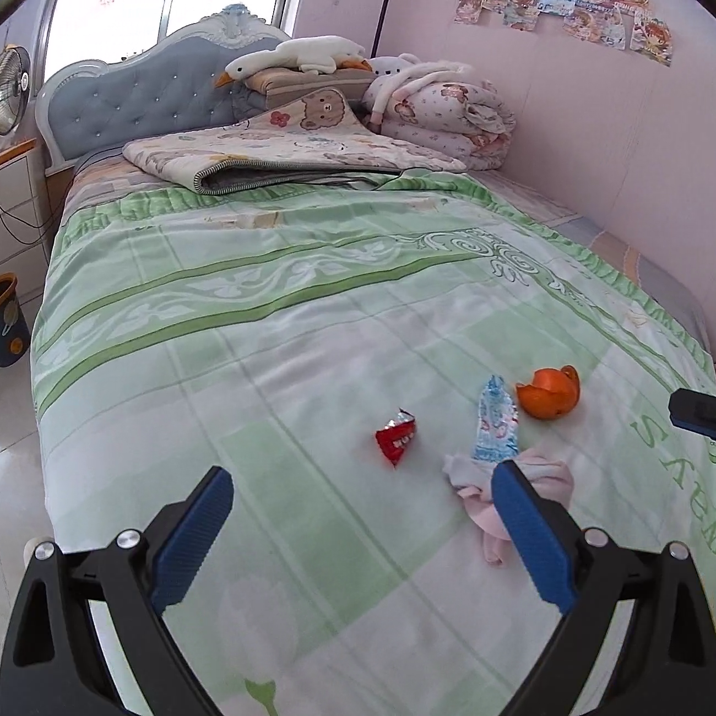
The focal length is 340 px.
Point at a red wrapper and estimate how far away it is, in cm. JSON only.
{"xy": [396, 438], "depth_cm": 19.5}
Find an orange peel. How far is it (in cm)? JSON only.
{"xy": [549, 394], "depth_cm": 23.7}
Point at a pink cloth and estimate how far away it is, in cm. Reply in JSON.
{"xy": [549, 477], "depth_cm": 16.5}
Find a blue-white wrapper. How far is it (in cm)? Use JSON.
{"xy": [497, 424], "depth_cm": 22.4}
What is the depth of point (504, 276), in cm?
43.2
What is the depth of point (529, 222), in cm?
73.6
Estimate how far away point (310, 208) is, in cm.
47.5
